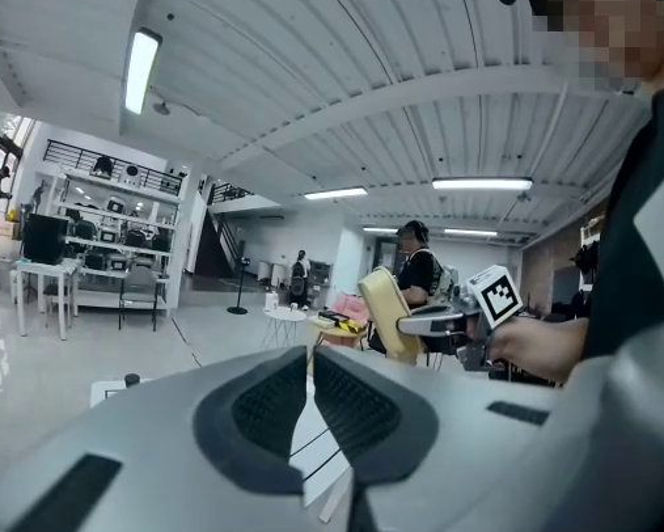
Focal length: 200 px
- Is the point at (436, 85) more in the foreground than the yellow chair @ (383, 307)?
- no
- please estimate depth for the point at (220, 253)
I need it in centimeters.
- 569.1 cm from the camera.
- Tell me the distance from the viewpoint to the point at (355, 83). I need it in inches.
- It's 53.1 in away.
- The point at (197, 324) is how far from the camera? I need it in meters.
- It's 2.591 m away.
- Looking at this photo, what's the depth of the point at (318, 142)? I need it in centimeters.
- The camera is 237.1 cm from the point at (318, 142).
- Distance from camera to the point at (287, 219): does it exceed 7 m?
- no
